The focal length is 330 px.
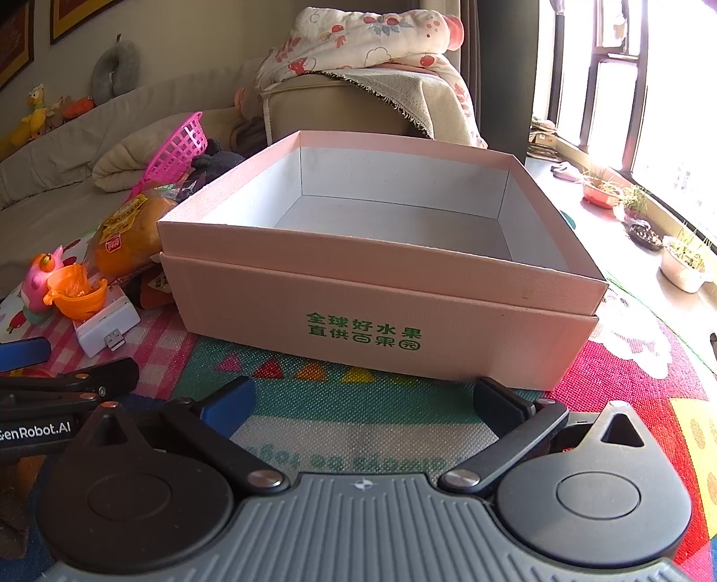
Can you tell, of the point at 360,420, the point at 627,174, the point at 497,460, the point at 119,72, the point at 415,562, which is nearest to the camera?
the point at 415,562

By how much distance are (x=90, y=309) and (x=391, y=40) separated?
0.484 meters

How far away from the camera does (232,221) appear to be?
193 millimetres

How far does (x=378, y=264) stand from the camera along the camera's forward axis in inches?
4.73

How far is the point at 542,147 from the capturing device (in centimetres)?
259.9

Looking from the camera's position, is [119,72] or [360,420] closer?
[360,420]

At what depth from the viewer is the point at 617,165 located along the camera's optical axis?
1933 mm

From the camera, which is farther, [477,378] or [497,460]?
[477,378]

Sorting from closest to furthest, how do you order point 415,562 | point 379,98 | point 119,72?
1. point 415,562
2. point 379,98
3. point 119,72

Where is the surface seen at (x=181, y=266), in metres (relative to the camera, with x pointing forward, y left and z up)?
(0.136, 0.083, 0.016)

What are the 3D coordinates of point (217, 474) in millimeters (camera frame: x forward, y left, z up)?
(54, 28, -33)

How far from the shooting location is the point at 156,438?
2.90 inches

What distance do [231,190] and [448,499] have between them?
0.196 meters

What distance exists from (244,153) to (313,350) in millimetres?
572

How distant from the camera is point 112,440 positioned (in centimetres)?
6.5

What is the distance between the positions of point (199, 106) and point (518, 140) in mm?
1011

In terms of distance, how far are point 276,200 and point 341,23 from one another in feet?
1.228

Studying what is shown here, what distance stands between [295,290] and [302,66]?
1.396 ft

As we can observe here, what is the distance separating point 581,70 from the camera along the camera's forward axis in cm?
204.7

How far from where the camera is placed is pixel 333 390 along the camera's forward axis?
0.507 feet

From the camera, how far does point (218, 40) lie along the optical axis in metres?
0.882

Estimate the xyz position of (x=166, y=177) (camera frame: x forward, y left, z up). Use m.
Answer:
(0.245, 0.174, 0.110)

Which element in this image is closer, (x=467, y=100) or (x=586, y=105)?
(x=467, y=100)
